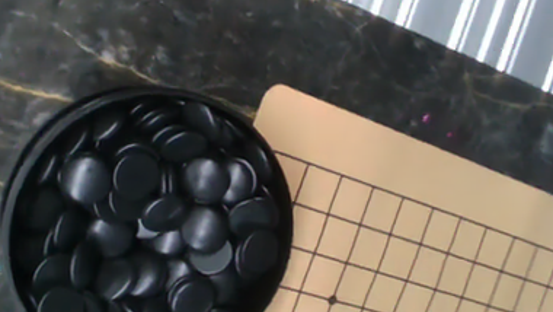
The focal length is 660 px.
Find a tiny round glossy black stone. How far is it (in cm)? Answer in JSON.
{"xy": [204, 229], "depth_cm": 30.3}
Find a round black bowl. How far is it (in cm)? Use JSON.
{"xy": [121, 99], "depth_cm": 27.4}
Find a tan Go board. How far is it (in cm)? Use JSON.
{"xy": [473, 296], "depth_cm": 42.3}
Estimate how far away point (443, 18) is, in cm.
38.2
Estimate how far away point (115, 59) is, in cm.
31.8
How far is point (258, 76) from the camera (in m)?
0.35
